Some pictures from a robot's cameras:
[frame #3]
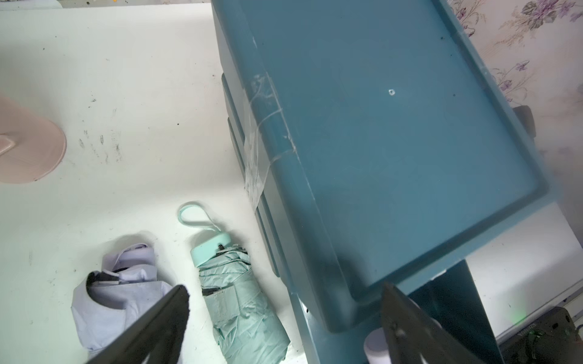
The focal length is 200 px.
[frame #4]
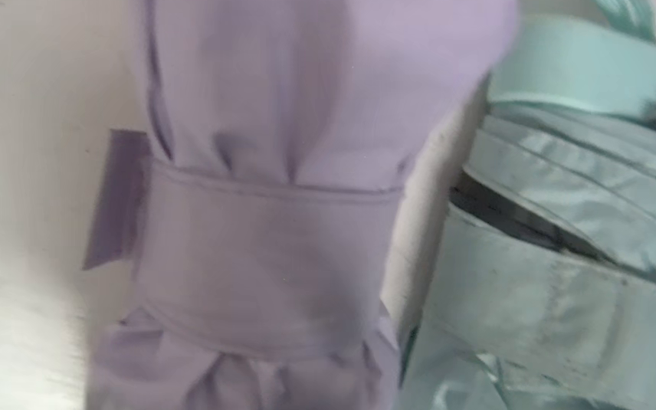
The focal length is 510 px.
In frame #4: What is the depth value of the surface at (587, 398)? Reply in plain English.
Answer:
Depth: 14.6 centimetres.
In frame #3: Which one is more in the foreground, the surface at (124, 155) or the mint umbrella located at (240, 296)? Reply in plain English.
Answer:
The mint umbrella located at (240, 296) sits closer.
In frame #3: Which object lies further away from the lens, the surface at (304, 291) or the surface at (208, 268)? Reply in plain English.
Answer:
The surface at (208, 268) is farther.
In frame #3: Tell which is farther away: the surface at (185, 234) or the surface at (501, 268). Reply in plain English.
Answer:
The surface at (501, 268) is further away.
